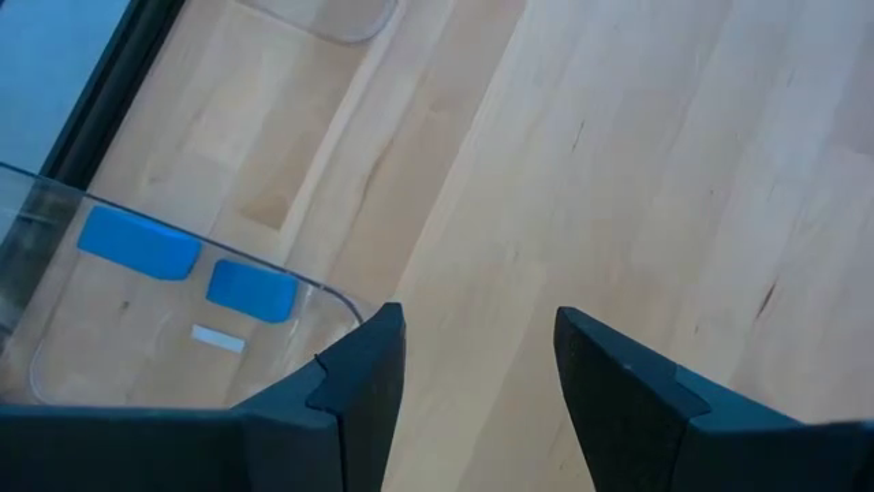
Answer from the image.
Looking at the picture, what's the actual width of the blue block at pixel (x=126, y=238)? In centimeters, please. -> About 3.5 cm
